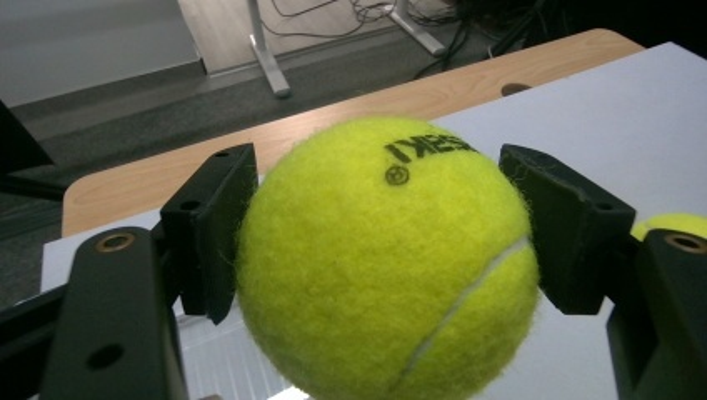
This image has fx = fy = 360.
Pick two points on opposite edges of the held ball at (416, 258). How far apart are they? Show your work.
Actual size ≈ 6.5 cm
Opposite edges: (237, 258), (534, 258)
Apparent size = 534 − 237 = 297 px
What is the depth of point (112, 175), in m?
0.395
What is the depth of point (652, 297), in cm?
6.3
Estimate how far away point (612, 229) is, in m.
0.076
